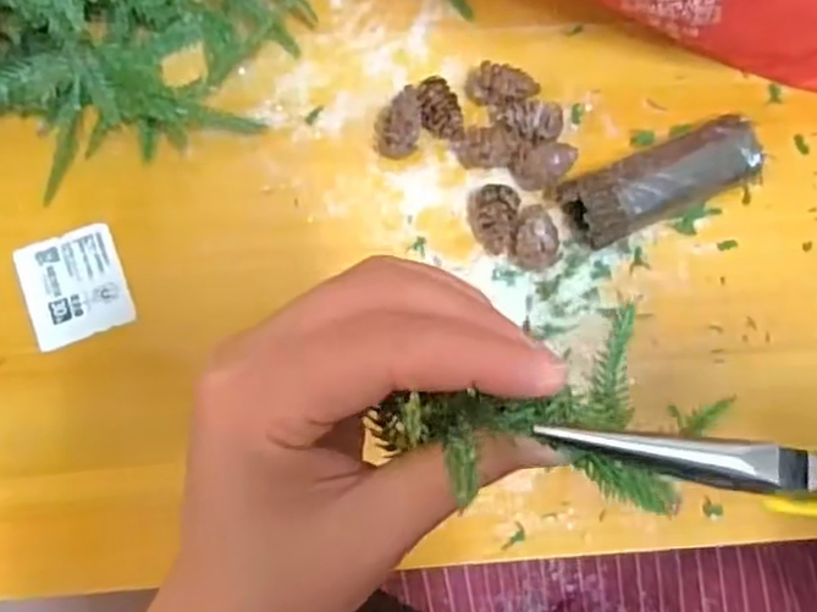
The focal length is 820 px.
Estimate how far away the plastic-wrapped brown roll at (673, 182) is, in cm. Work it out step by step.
Opposite edges: (568, 223), (757, 140)
Actual size ≈ 10.8 cm
Apparent size = √((757 - 568)² + (223 - 140)²) = 206 px
Depth = focal length × actual size / apparent size = 820 × 10.8 / 206 = 43.0 cm
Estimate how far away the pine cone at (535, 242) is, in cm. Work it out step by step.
Opposite edges: (535, 204), (535, 271)
Actual size ≈ 3.5 cm
Apparent size = 271 - 204 = 67 px
Depth = focal length × actual size / apparent size = 820 × 3.5 / 67 = 42.8 cm
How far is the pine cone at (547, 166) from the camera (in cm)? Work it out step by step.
Opposite edges: (510, 166), (573, 166)
Actual size ≈ 3.4 cm
Apparent size = 573 - 510 = 63 px
Depth = focal length × actual size / apparent size = 820 × 3.4 / 63 = 44.3 cm
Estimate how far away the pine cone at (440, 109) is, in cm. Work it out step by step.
Opposite edges: (434, 76), (446, 141)
Actual size ≈ 3.5 cm
Apparent size = √((446 - 434)² + (141 - 76)²) = 66 px
Depth = focal length × actual size / apparent size = 820 × 3.5 / 66 = 43.5 cm
